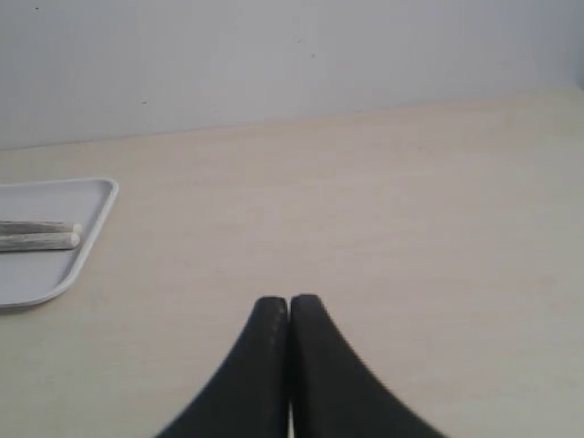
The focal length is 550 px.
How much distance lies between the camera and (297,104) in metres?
0.679

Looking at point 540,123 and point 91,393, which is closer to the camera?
point 91,393

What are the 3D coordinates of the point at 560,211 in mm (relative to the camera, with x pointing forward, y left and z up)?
(487, -231, 7)

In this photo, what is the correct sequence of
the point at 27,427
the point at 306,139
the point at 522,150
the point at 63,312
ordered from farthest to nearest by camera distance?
the point at 306,139, the point at 522,150, the point at 63,312, the point at 27,427

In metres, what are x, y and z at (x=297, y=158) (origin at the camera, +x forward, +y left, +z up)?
(0.602, -0.006, 0.066)

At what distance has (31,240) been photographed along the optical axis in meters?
0.485

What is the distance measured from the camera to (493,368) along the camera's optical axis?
1.150ft

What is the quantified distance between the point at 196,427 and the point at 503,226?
0.441m

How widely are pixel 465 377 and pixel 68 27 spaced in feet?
1.727

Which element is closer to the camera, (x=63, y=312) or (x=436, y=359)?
(x=436, y=359)

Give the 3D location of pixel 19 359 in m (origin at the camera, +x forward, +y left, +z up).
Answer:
(0.381, 0.183, -0.094)

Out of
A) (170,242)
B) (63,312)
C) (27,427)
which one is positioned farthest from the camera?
(170,242)

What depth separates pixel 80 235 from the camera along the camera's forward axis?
497mm

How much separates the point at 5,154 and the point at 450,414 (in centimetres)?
57.6

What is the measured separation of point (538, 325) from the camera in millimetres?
378

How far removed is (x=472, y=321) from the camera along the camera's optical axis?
0.384 metres

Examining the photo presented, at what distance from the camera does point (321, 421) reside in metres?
0.074

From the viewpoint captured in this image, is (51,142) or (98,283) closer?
(98,283)

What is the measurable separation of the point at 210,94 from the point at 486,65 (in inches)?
13.23

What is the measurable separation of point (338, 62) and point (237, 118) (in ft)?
0.464

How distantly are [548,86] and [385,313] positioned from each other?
0.459 meters

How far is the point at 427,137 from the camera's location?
62.2 centimetres

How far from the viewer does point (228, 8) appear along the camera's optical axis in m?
0.599
